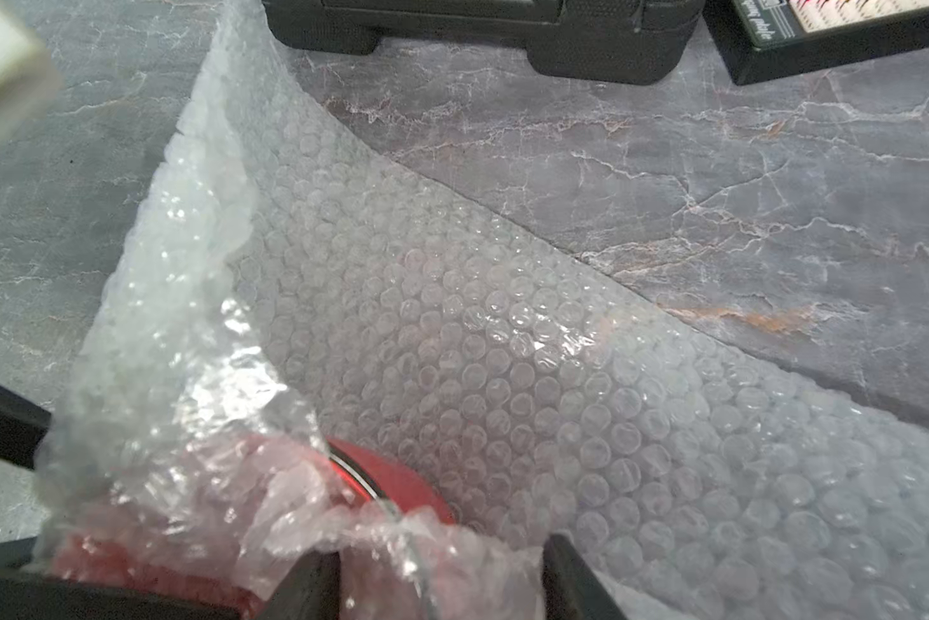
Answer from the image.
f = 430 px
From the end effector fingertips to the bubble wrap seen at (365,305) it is 12.2 cm.
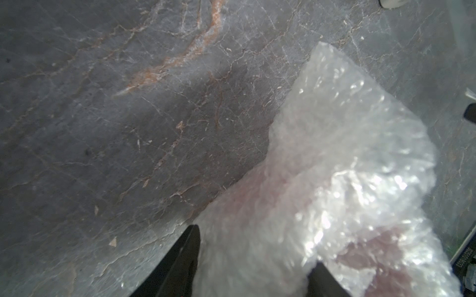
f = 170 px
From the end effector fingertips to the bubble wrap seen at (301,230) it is 4.6 cm.
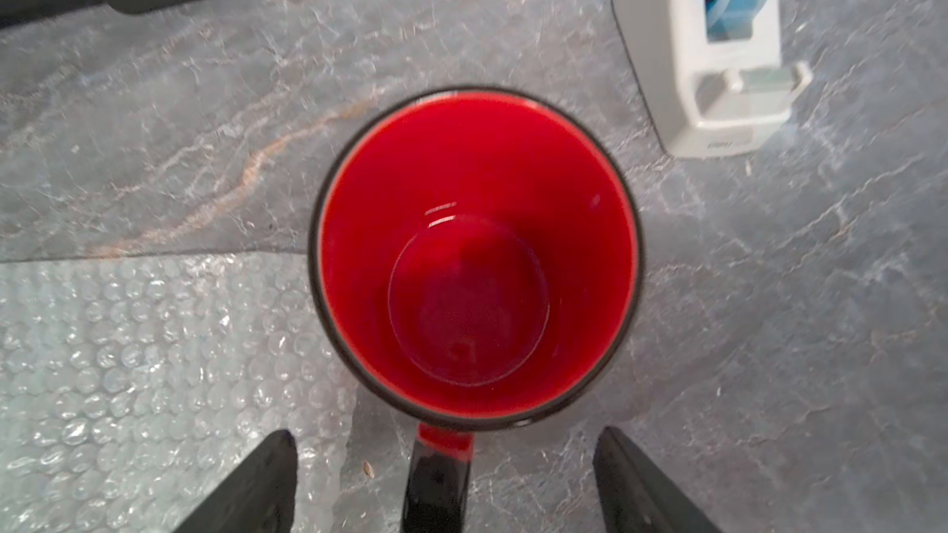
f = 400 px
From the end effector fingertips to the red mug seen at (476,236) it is 9.8 cm.
